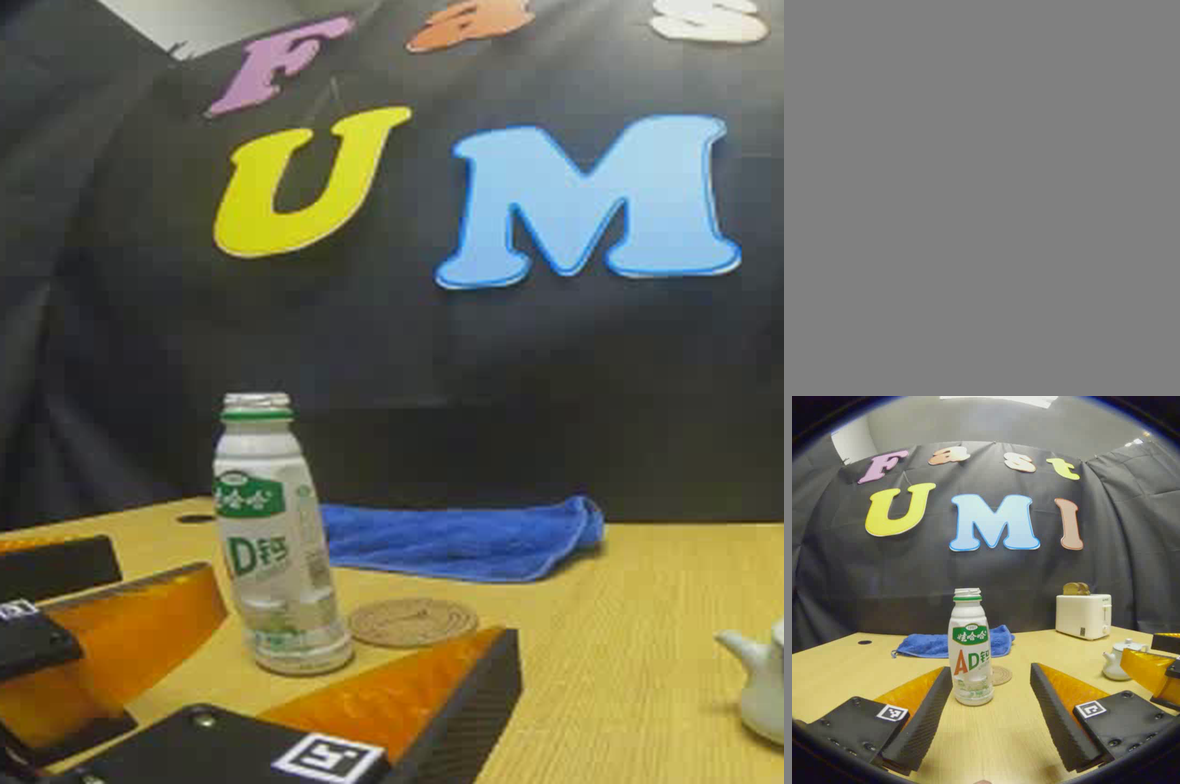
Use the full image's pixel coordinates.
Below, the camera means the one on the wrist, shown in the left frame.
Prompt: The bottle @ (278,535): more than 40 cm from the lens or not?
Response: no

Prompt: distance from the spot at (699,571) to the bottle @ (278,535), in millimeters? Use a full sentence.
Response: A string stretched from the spot at (699,571) to the bottle @ (278,535) would measure 366 mm.

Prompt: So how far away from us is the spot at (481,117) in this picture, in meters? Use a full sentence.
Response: The spot at (481,117) has a depth from the camera of 0.768 m.

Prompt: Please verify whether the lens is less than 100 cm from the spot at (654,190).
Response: yes

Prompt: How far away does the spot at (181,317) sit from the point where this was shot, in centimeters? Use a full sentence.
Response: From the viewpoint of this photo, the spot at (181,317) is 86.1 cm away.

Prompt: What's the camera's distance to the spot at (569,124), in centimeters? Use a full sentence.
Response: In this image, the depth of the spot at (569,124) is roughly 70.2 cm.

